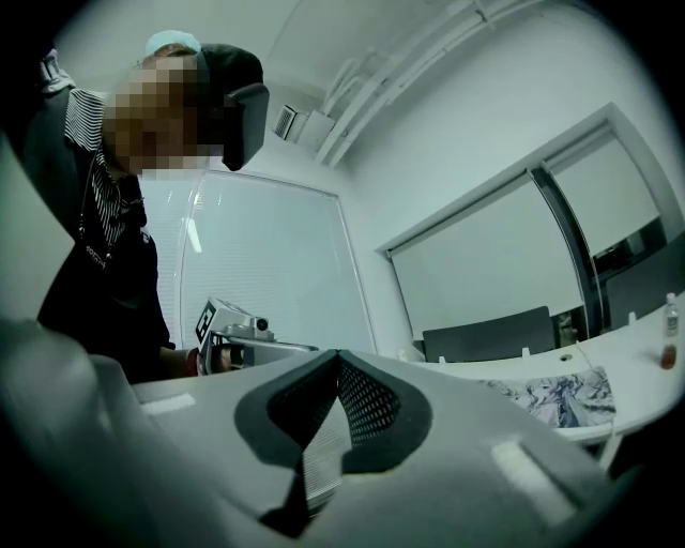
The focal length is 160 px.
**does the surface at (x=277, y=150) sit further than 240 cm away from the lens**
No.

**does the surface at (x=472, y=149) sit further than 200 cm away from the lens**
No.

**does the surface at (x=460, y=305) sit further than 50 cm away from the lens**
Yes.

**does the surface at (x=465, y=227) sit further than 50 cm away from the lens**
Yes.

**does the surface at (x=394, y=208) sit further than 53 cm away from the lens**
Yes.

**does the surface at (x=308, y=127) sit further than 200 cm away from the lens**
No.

